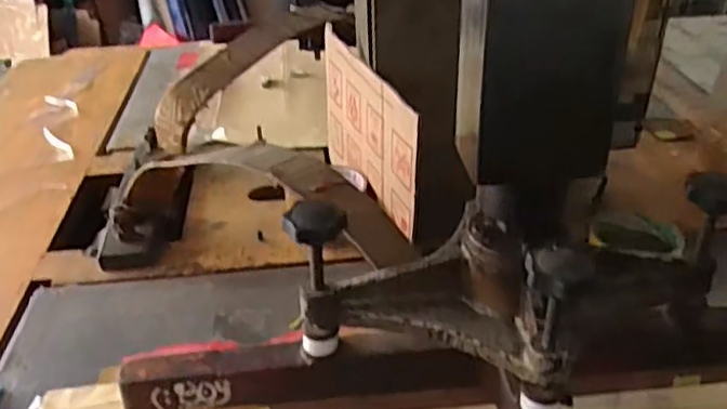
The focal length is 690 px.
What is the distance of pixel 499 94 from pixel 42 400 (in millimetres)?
399

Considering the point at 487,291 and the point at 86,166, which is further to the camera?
the point at 86,166

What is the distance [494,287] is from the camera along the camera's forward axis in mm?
397

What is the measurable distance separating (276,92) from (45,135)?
0.327m

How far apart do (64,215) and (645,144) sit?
0.696 meters

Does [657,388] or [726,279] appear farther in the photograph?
[726,279]

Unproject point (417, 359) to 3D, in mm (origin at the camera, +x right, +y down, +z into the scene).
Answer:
(34, 100, 442)

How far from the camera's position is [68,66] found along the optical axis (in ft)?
3.954

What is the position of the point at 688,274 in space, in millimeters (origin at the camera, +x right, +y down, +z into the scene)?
(205, 44, 434)

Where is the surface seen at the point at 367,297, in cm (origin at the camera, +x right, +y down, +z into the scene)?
(0.2, 5.5, 41.4)

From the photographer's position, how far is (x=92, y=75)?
1.153m

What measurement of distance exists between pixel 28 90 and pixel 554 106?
1.026 meters

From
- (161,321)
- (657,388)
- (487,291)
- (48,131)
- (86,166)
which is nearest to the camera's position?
(487,291)

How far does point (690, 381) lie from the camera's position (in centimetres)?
48.4

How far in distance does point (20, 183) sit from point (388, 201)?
1.547 feet

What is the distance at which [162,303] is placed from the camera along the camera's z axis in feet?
2.004

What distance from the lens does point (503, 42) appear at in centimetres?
32.8

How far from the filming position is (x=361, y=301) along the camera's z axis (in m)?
0.418

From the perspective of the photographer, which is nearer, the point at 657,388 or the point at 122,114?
the point at 657,388

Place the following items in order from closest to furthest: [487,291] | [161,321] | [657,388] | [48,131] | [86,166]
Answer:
1. [487,291]
2. [657,388]
3. [161,321]
4. [86,166]
5. [48,131]

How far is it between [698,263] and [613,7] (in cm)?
19.5

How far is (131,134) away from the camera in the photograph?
0.941 meters

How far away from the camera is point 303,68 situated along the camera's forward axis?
3.671 ft
